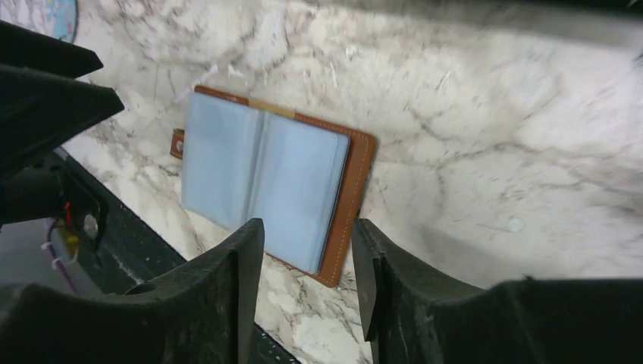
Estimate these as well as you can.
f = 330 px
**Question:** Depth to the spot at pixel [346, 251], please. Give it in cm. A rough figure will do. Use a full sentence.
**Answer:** The spot at pixel [346, 251] has a depth from the camera of 21 cm.

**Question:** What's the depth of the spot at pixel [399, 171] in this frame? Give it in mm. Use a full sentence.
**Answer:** The spot at pixel [399, 171] is at a depth of 187 mm.

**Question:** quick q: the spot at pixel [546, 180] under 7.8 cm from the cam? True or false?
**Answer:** false

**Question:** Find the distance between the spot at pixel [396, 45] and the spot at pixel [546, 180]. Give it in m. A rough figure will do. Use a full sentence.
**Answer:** The spot at pixel [396, 45] and the spot at pixel [546, 180] sit about 0.10 m from each other.

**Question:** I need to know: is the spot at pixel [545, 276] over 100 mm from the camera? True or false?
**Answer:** true

